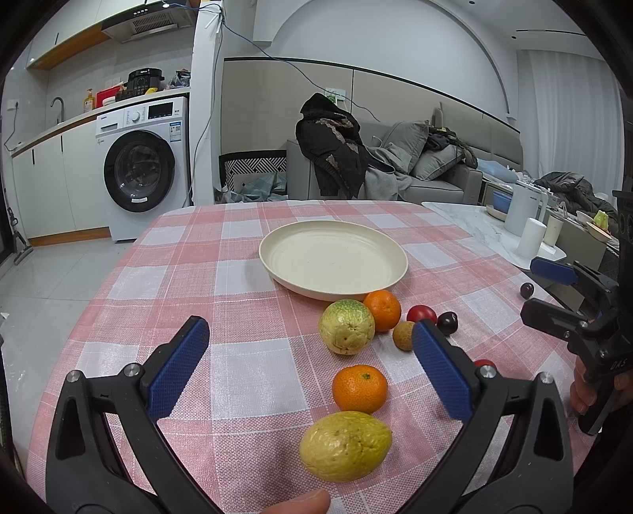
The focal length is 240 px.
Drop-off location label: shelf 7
Q: The surface at (247, 322) or the surface at (357, 97): which one is farther away from the camera?
A: the surface at (357, 97)
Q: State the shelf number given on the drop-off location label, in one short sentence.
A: The label gives shelf 7.
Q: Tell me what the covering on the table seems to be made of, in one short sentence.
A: It seems to be made of woven fabric.
Q: what is distance of the yellow passion fruit at (345, 445) to the camera
A: 105 millimeters
Q: Checking: how far is the surface at (483, 181) from my camera right now?
A: 1703 millimeters
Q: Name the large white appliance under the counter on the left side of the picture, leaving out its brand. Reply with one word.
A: Washer
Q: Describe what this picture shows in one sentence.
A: A gripper reaches over a table with a pink and white checked cloth, where assorted fruit lies near an empty cream plate, with a sofa and kitchen area behind.
